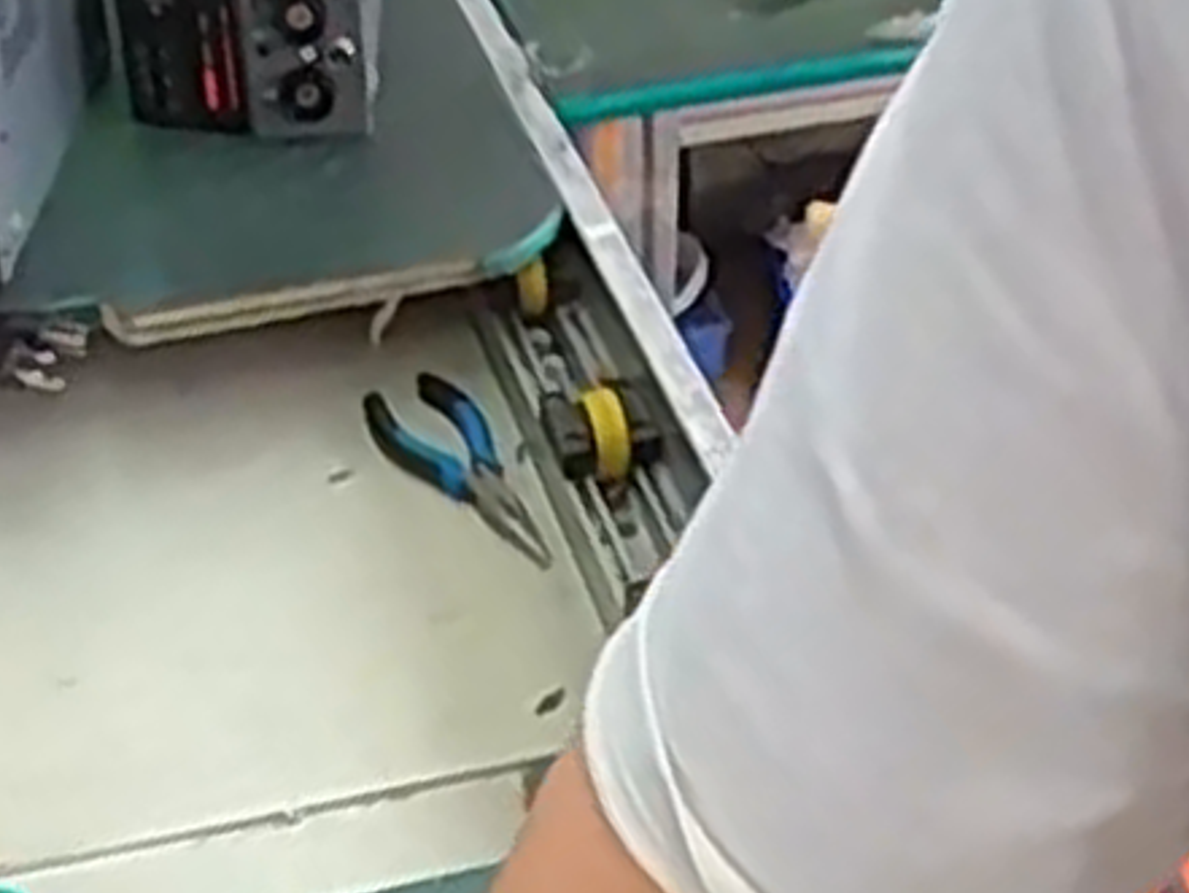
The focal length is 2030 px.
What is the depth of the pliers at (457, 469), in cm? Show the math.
Edge pixels: (362, 410), (543, 539)
Real size across the line of sight ≈ 11.7 cm
Apparent size = √((543 − 362)² + (539 − 410)²) = 222 px
Depth = focal length × real size / apparent size = 2030 × 11.7 / 222 = 107.0 cm
